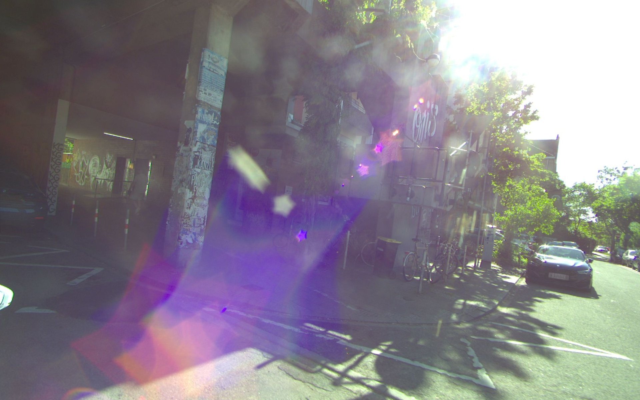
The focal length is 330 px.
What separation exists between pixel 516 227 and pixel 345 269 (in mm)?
12212

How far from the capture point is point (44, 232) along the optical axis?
8.18m

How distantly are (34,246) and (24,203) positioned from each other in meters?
0.91

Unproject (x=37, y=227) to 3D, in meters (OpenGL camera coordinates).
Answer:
(-6.77, -0.42, -7.83)

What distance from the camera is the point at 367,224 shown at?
36.1 ft

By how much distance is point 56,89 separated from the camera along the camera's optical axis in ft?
34.0

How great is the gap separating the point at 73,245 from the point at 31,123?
742 cm

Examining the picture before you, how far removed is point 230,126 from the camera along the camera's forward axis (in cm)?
1352

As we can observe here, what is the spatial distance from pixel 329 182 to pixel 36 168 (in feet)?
33.0

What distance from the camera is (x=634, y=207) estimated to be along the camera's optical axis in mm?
40119

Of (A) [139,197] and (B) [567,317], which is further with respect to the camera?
(A) [139,197]

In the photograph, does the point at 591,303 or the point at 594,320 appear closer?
the point at 594,320

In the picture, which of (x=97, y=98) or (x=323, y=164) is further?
(x=97, y=98)

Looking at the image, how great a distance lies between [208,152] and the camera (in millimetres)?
6049

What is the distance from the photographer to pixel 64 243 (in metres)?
7.47

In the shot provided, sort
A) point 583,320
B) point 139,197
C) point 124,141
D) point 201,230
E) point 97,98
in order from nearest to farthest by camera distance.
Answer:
point 201,230, point 583,320, point 97,98, point 139,197, point 124,141

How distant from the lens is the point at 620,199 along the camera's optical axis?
122 feet

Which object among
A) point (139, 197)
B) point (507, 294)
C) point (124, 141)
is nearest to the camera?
point (507, 294)

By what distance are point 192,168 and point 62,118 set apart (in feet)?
25.0

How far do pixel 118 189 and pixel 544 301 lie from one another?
836 inches

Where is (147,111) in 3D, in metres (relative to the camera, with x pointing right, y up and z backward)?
(-6.52, 3.50, -12.32)

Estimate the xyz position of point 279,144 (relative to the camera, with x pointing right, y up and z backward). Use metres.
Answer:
(-1.53, 2.24, -11.89)

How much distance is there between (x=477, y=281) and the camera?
9.95 metres
